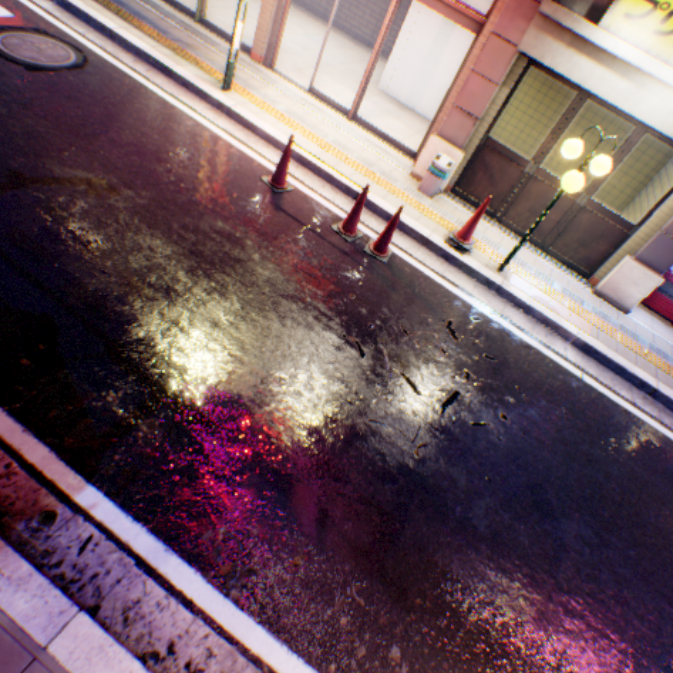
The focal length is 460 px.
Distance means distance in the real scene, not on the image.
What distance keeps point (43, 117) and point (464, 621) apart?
757 cm

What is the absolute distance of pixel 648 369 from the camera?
7004 millimetres

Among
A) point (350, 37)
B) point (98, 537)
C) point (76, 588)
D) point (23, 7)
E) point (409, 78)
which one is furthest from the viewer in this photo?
point (350, 37)

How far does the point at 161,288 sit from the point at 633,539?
5763 mm

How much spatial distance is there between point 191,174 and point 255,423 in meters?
4.01

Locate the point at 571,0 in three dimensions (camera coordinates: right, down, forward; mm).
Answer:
(3411, -4887, 6218)

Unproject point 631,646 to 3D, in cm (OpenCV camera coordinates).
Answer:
(264, 275, 414)

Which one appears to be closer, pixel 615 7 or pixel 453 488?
pixel 453 488

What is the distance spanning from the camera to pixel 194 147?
692 cm

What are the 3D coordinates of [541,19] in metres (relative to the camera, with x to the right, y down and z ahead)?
(3.02, -4.69, 6.34)

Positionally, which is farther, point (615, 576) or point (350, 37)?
point (350, 37)

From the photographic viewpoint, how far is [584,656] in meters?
3.93

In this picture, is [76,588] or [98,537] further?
[98,537]

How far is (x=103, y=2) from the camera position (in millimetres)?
8732

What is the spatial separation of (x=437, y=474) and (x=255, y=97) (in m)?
7.44

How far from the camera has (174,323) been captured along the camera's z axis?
4.66 meters

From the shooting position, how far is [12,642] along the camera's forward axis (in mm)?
2654

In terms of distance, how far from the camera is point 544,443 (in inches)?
214

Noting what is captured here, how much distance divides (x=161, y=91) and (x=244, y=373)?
5.91m

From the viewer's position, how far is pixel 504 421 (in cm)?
542

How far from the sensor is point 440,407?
5.21m

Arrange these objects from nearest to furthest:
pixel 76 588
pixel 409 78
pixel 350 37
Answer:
pixel 76 588 → pixel 409 78 → pixel 350 37

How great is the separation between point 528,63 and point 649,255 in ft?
12.2
